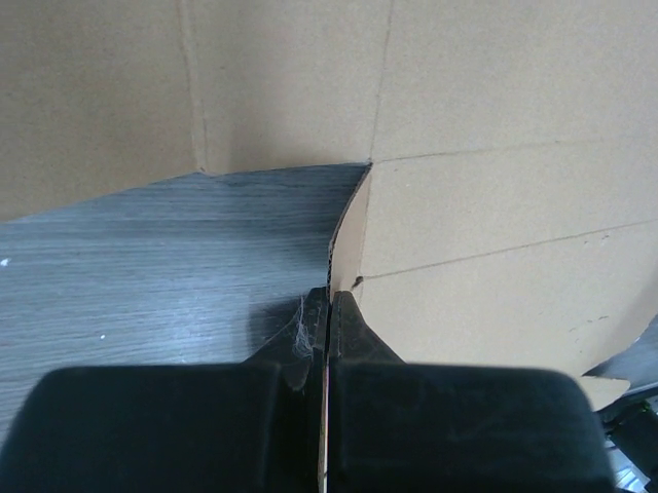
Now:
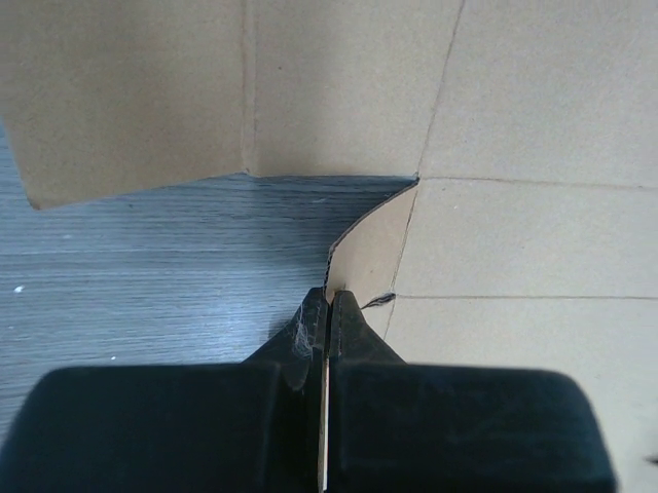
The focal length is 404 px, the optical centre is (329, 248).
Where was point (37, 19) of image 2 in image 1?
out of view
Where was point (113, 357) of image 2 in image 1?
[103, 337]
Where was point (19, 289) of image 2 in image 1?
[4, 262]
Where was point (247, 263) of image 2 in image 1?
[241, 232]
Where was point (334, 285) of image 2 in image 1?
moved
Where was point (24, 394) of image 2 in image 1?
[4, 380]
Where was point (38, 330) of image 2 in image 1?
[24, 307]
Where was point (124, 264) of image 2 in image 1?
[118, 234]
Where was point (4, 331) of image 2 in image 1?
out of view
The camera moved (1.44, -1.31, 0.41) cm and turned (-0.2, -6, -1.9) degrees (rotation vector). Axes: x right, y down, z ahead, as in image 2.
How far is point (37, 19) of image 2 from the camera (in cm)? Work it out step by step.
In image 1: out of view, so can't triangulate
Estimated depth ≈ 9.7 cm
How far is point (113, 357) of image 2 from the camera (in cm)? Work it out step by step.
In image 1: (103, 337)
Lens distortion: small
With the camera's turn undone = (103, 337) rotated by (0.2, 6, 1.9) degrees = (153, 325)
Disparity in x = 153 − 113 = 40 px
Pixels from centre = 153 − 329 = -176 px
Depth = (focal length × move right − pixels from centre × move ahead) / disparity = (404 × 1.44 − (-176) × 0.41) / 40 = (581.76 − (-72.16)) / 40 = 653.92 / 40 = 16.3 cm
